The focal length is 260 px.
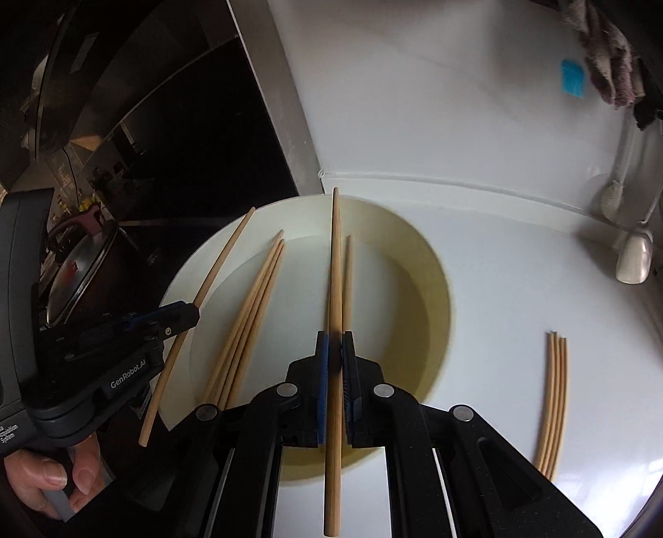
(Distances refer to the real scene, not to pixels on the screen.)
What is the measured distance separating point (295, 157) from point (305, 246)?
5.10 inches

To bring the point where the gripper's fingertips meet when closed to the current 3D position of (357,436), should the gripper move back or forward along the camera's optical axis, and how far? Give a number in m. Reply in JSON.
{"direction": "back", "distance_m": 0.062}

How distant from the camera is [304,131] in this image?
12.92 inches

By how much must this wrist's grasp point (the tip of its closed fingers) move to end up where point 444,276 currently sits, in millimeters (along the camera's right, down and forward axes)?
(84, -41, 53)

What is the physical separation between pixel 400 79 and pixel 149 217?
69.4 cm

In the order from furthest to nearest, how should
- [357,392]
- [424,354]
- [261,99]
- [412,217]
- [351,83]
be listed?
[412,217] → [351,83] → [261,99] → [424,354] → [357,392]

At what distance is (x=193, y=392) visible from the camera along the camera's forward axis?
0.739 ft

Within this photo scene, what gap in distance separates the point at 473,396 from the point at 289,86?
0.424 m

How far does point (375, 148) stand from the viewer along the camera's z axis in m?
0.331

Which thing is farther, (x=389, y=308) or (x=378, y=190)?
(x=378, y=190)

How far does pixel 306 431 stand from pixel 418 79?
0.349 metres

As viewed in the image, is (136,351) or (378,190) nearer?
(136,351)

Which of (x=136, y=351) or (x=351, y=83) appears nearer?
(x=136, y=351)

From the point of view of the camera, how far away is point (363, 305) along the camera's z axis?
0.822 ft

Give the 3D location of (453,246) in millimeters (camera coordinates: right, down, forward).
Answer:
(156, -46, 304)

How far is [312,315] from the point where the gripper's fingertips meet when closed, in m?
0.129

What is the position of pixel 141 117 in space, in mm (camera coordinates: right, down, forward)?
(-340, -293, 286)

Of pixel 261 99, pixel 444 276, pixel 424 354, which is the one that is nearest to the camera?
pixel 444 276

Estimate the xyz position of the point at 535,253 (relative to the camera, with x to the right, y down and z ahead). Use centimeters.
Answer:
(27.7, -3.9, 26.6)

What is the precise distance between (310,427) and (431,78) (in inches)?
13.69

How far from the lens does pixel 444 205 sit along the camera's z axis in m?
0.348

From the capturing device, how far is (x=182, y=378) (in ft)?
0.740

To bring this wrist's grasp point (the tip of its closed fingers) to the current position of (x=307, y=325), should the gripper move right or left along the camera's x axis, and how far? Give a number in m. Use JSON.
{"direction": "left", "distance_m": 0.026}

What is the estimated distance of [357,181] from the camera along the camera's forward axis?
0.377m

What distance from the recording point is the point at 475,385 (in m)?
0.199

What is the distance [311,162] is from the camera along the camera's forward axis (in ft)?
1.197

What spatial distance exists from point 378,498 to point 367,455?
0.094 metres
